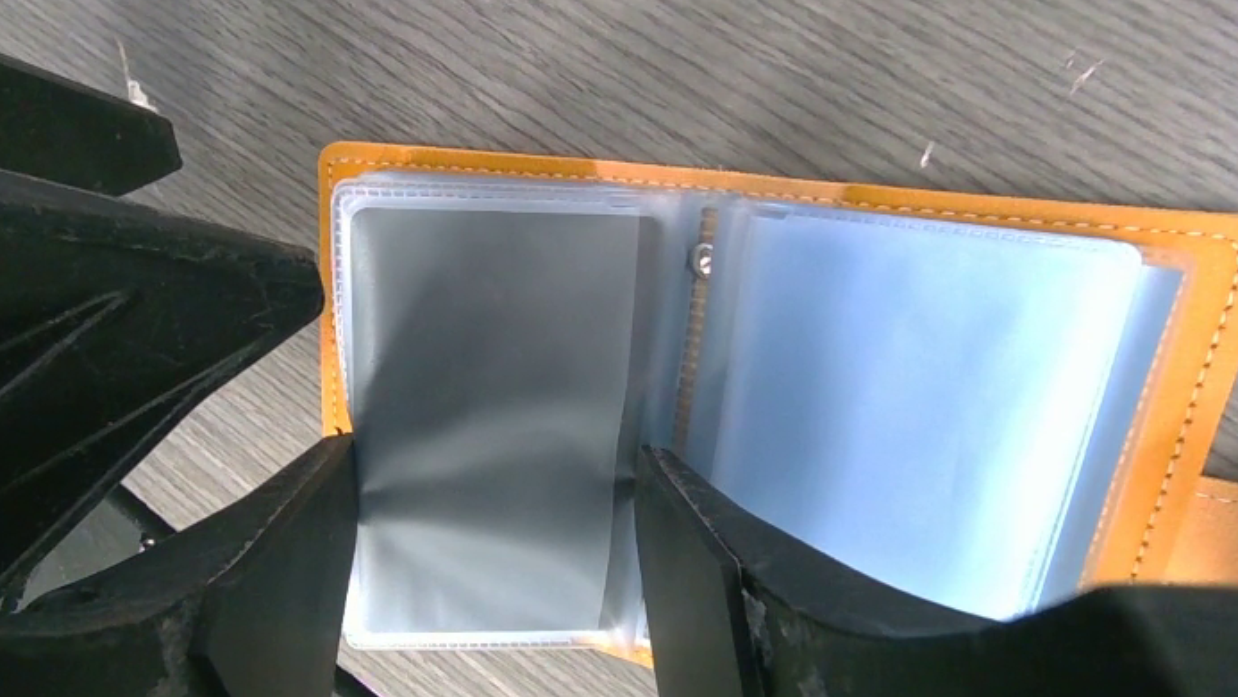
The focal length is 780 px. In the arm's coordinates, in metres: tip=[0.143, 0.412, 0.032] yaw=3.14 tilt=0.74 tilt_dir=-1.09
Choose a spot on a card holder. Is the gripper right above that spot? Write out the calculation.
Card holder: pixel (928, 354)
Where the gripper would land: (492, 462)
Offset right in the image ≈ 0.073 m
Offset up in the image ≈ 0.026 m
Image right, in the arm's axes = (cos(yaw), sin(yaw)) = (cos(3.14), sin(3.14)) = (-1.000, 0.002)
Image up, in the arm's axes = (-sin(yaw), cos(yaw)) = (-0.002, -1.000)
Move = offset right × image right + offset up × image up = 0.073 × (-1.000, 0.002) + 0.026 × (-0.002, -1.000) = (-0.073, -0.026) m
Target = tip + move = (0.143, 0.412) + (-0.073, -0.026) = (0.070, 0.386) m
Distance to move = √((-0.073)² + (-0.026)²) = 0.077 m
Lined up (within 0.02 m)? 0.077 ≥ 0.02, so no
